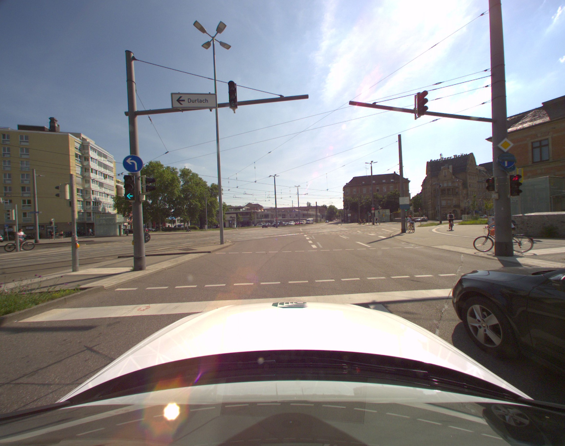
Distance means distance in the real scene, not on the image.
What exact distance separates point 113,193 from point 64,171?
19.4 metres

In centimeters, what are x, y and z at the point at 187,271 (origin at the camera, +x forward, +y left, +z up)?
(706, 331, -162)

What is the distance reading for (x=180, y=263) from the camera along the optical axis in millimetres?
8277

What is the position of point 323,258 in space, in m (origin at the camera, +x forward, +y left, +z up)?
(8.95, -1.58, -1.52)

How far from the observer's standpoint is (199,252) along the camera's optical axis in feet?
36.1

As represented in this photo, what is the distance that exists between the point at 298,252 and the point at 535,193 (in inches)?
860

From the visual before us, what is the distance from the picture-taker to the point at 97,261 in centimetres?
1001

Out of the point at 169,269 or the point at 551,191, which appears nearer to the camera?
the point at 169,269

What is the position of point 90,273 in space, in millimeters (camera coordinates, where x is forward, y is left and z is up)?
(7124, 6618, -1736)

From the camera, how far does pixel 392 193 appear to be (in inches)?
2994

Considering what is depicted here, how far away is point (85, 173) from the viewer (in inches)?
2027

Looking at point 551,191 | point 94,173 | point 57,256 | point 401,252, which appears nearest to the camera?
point 401,252

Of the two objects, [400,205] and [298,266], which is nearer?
[298,266]

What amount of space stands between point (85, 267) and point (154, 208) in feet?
186

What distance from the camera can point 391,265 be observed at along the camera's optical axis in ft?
23.7

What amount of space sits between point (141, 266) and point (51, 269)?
4546 mm

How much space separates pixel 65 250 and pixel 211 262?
53.4 feet

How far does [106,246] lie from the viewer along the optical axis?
712 inches

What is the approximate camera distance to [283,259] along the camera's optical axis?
8.72m

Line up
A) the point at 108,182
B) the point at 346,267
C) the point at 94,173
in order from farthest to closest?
1. the point at 108,182
2. the point at 94,173
3. the point at 346,267

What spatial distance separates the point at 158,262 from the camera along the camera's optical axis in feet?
28.2

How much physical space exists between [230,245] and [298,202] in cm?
6435
